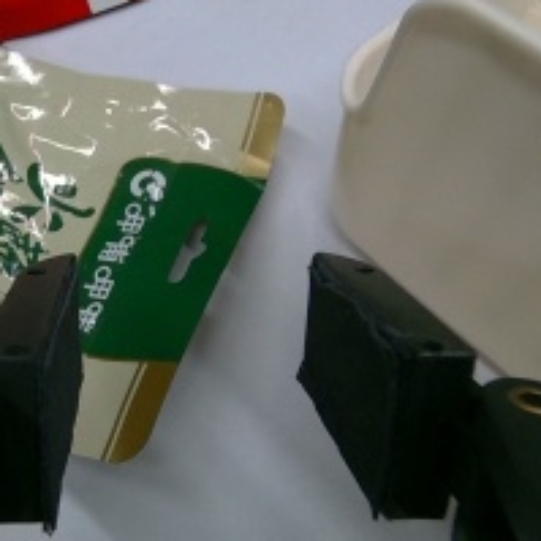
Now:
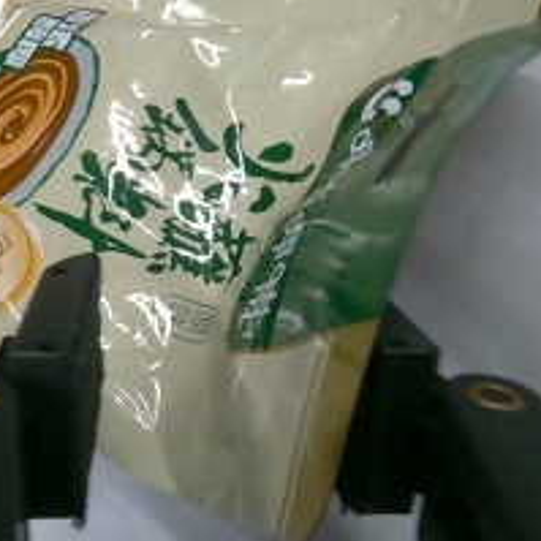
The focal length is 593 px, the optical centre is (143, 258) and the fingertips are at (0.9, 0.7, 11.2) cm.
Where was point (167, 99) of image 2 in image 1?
out of view
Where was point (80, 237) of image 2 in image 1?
out of view
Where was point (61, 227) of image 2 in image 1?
out of view
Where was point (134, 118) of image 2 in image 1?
out of view
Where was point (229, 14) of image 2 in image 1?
[35, 81]
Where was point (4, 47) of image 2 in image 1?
out of view
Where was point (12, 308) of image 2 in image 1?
out of view
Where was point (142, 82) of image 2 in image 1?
out of view
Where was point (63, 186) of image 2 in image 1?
out of view
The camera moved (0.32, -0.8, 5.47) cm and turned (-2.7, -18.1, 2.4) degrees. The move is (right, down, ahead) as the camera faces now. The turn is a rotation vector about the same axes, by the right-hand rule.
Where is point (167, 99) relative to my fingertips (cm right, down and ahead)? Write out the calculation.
Match in image 1: out of view, so can't triangulate
Estimated depth ≈ 15.4 cm
Right of the camera = (x − centre x) × depth ÷ focal length = (167 − 143) × 15.4 ÷ 593 = 0.6 cm
Down from the camera = (y − centre y) × depth ÷ focal length = (99 − 258) × 15.4 ÷ 593 = -4.1 cm
Offset = (right, down, depth) − fingertips = (0.6, -4.1, 15.4) − (0.9, 0.7, 11.2) = (-0.3, -4.8, 4.2) cm
Would closing now pinch that exact spot? no
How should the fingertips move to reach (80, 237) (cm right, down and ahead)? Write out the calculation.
Match in image 1: out of view, so can't triangulate
Estimated depth ≈ 14.1 cm
Right of the camera = (x − centre x) × depth ÷ focal length = (80 − 143) × 14.1 ÷ 593 = -1.5 cm
Down from the camera = (y − centre y) × depth ÷ focal length = (237 − 258) × 14.1 ÷ 593 = -0.5 cm
Offset = (right, down, depth) − fingertips = (-1.5, -0.5, 14.1) − (0.9, 0.7, 11.2) = (-2.4, -1.2, 2.9) cm
Would closing now pinch that exact spot? no
